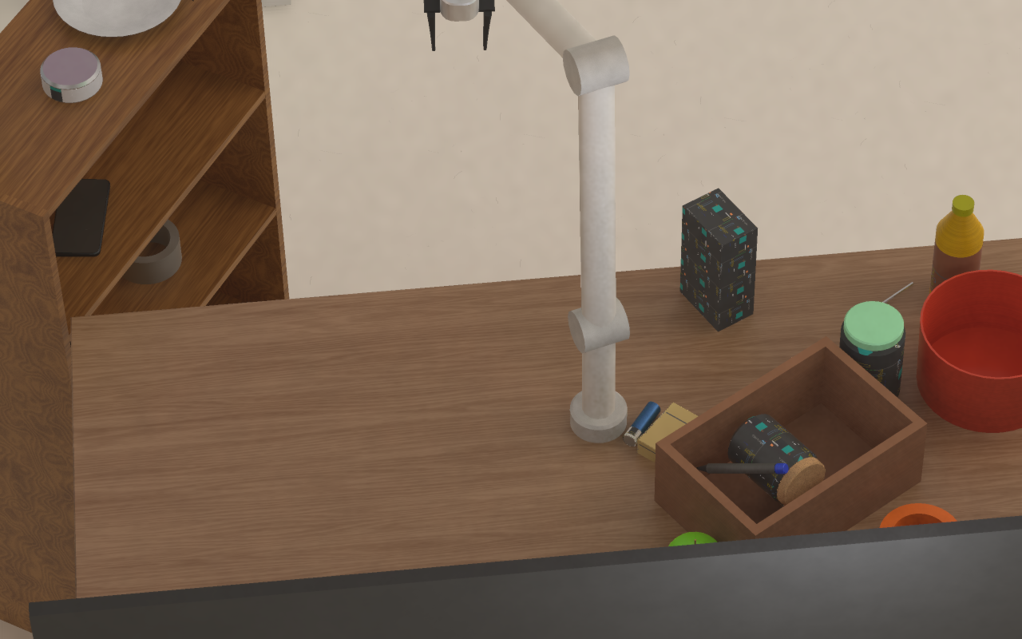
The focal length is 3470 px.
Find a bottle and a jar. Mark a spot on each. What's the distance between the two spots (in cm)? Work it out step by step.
Bottle: pixel (956, 242), depth ≈ 478.1 cm
Jar: pixel (775, 448), depth ≈ 454.9 cm
Difference in the image plane ≈ 38.3 cm
Depth difference = 478.1 − 454.9 = 23.2 cm
Straight-line distance = √(difference in the image plane² + depth difference²) = √(38.3² + 23.2²) = 44.8 cm
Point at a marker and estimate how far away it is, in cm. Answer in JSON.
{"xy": [745, 468], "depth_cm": 455.0}
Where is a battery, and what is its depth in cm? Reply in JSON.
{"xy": [641, 423], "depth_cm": 472.3}
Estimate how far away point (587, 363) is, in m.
4.636
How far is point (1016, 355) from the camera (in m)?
4.817
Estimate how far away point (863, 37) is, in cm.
645.4
